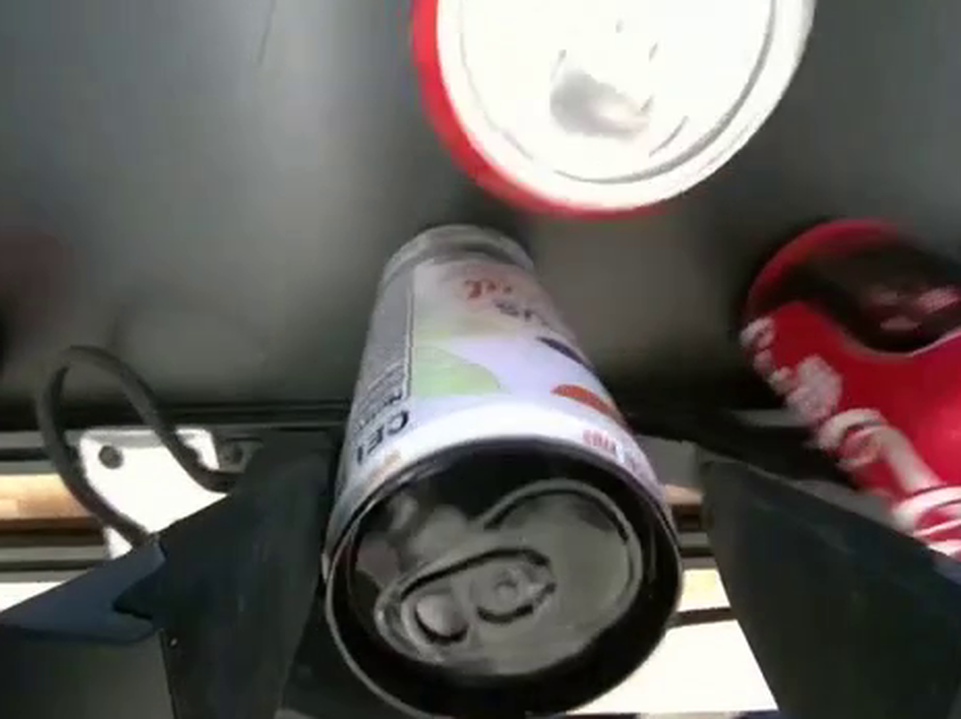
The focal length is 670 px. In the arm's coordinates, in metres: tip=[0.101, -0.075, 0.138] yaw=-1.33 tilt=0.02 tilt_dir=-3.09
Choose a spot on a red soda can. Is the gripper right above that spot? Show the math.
Red soda can: pixel (939, 368)
Going straight down, the gripper lands at: (518, 495)
Gap right in the image ≈ 0.099 m
Gap up in the image ≈ 0.005 m
Image right, in the arm's axes = (cos(yaw), sin(yaw)) = (cos(-1.33), sin(-1.33)) = (0.238, -0.971)
Image up, in the arm's axes = (-sin(yaw), cos(yaw)) = (0.971, 0.238)
Move = gap right × image right + gap up × image up = 0.099 × (0.238, -0.971) + 0.005 × (0.971, 0.238) = (0.028, -0.095) m
Target = tip + move = (0.101, -0.075) + (0.028, -0.095) = (0.129, -0.170) m
Distance to move = √(0.028² + (-0.095)²) = 0.099 m
Lined up (within 0.02 m)? 0.099 ≥ 0.02, so no
